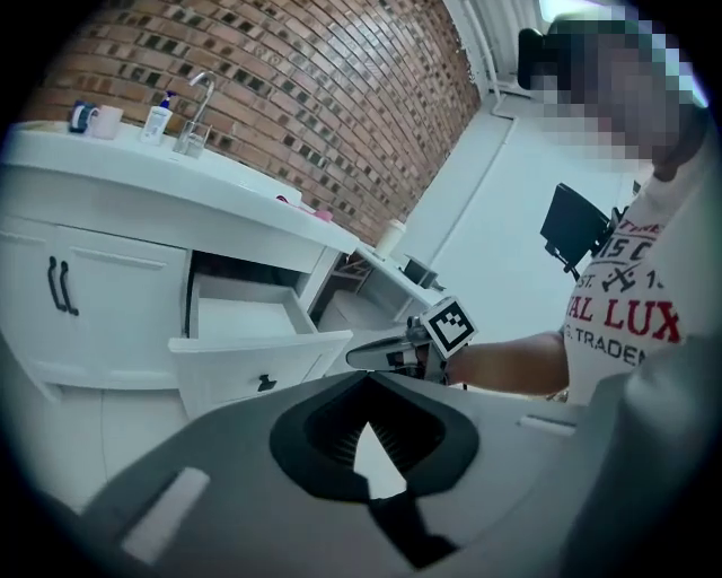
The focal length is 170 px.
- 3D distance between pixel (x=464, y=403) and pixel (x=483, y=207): 171.5 cm
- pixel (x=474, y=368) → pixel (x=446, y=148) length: 205.5 cm
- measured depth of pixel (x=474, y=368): 22.0 cm
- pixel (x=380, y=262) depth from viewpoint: 85.2 cm
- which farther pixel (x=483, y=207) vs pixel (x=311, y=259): pixel (x=483, y=207)
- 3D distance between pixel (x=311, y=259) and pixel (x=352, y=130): 98.0 cm
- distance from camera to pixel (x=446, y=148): 136.8 cm
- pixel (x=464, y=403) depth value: 6.2 cm
